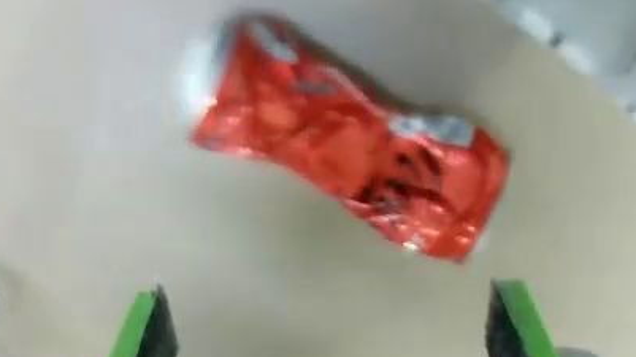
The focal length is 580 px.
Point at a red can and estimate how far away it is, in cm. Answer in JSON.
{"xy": [344, 143], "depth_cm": 20.5}
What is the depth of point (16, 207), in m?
0.254
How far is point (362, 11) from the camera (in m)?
0.237
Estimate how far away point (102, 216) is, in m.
0.254
